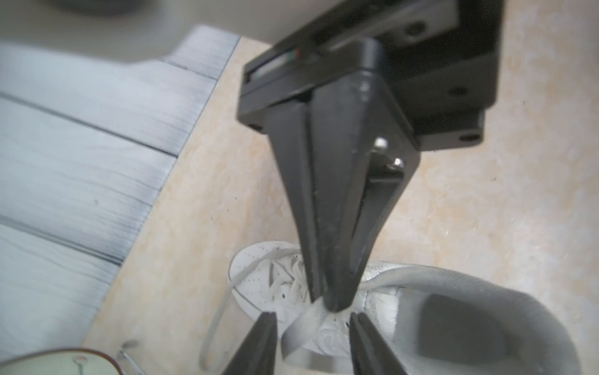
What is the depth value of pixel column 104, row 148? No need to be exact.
15 inches or so.
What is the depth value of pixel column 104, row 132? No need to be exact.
15 inches or so.
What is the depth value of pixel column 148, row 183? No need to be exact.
17 inches or so.
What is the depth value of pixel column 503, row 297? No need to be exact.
5 inches or so.
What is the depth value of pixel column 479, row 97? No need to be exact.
3 inches or so.
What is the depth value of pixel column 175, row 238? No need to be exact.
14 inches or so.
